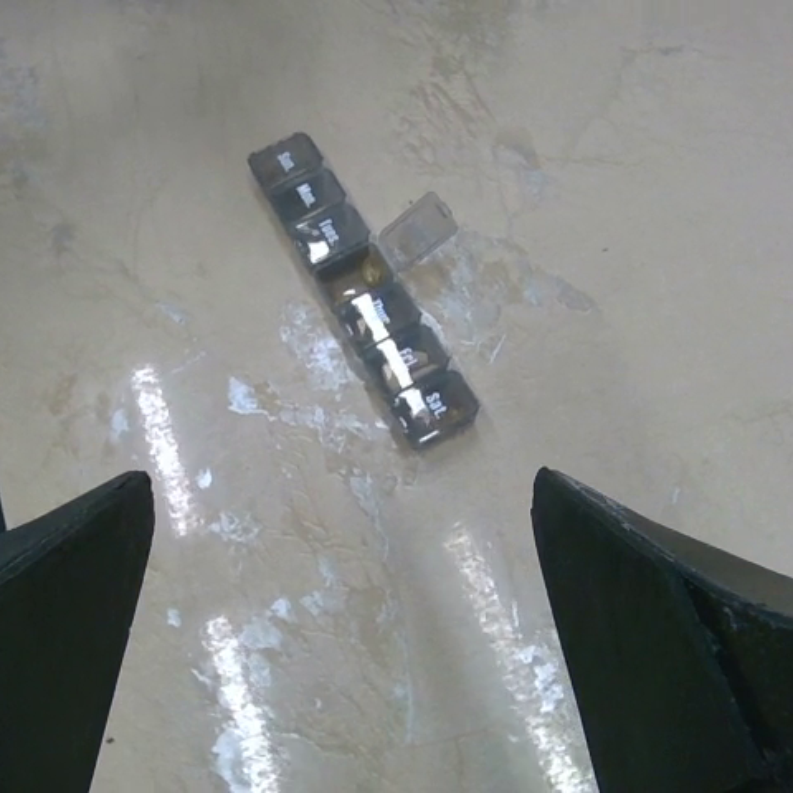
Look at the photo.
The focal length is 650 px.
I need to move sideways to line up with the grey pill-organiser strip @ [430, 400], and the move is 4.2 cm to the right.
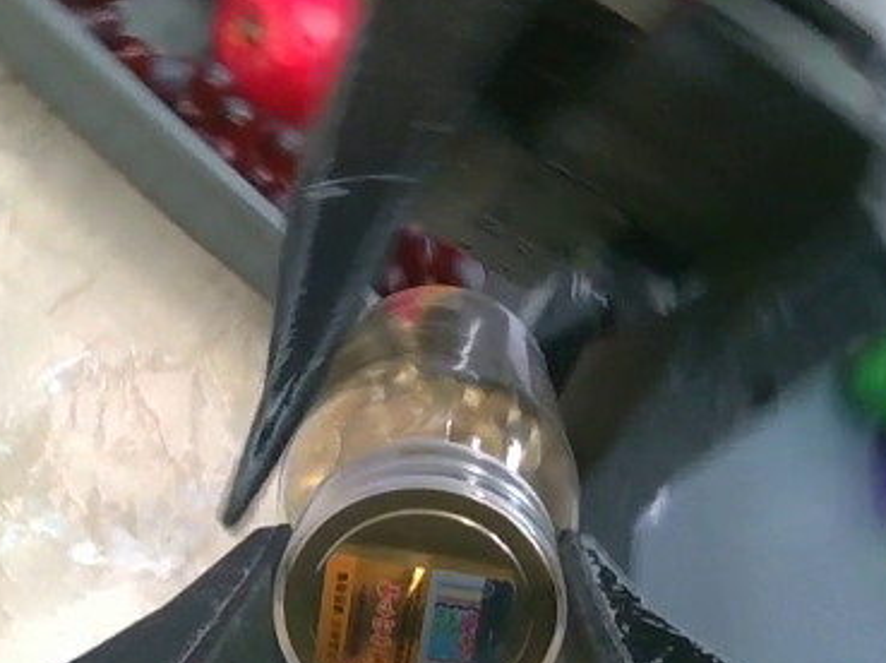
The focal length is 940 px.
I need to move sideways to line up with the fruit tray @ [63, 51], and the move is 15.4 cm to the left.
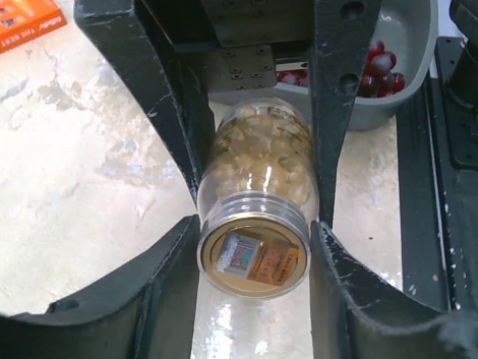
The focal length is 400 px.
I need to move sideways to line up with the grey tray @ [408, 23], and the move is 17.6 cm to the right.
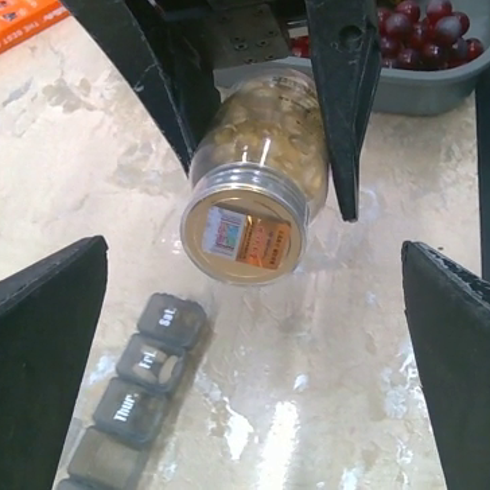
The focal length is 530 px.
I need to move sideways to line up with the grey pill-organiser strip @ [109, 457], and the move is 9.2 cm to the left.
